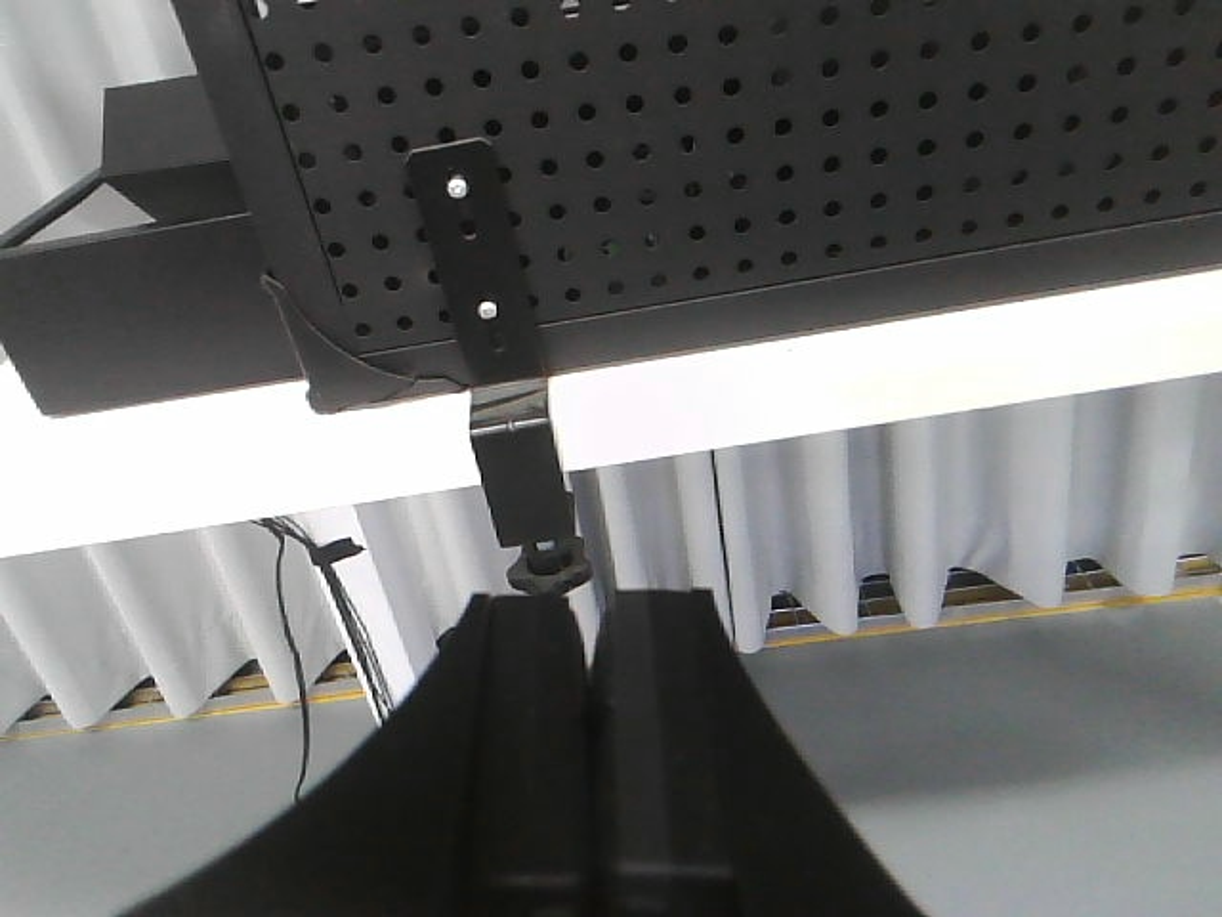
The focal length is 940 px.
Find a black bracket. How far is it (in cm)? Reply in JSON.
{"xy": [455, 176], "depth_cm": 32.1}
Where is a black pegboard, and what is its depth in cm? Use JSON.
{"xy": [694, 148], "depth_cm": 32.0}
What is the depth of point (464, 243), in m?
0.333
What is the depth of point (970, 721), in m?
1.218
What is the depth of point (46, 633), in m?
1.361
